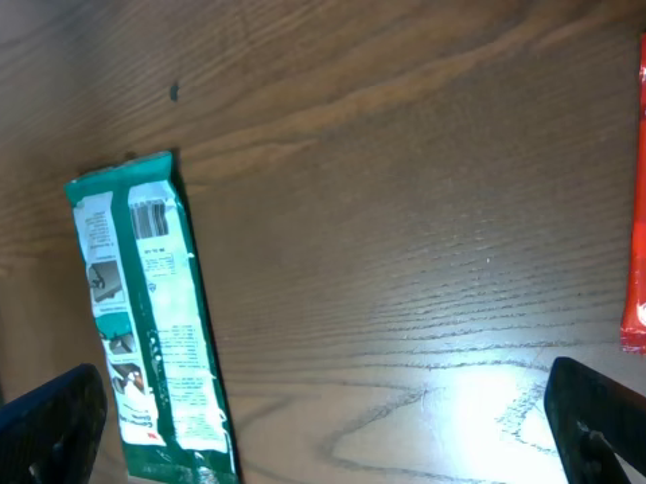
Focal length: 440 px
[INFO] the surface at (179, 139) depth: 0.358 m.
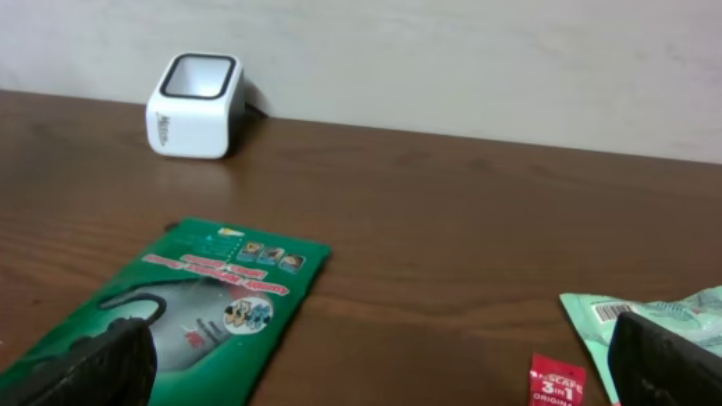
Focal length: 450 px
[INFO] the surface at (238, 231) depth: 0.380 m.
